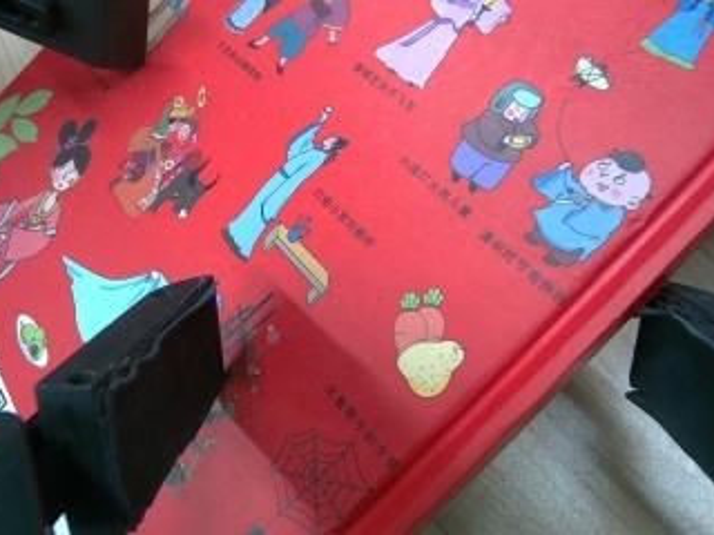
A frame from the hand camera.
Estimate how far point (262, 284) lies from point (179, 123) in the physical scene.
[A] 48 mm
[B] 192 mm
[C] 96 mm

[A]

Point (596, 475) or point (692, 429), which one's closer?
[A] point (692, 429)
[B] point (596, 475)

[A]

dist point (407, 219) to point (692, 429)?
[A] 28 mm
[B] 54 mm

[B]

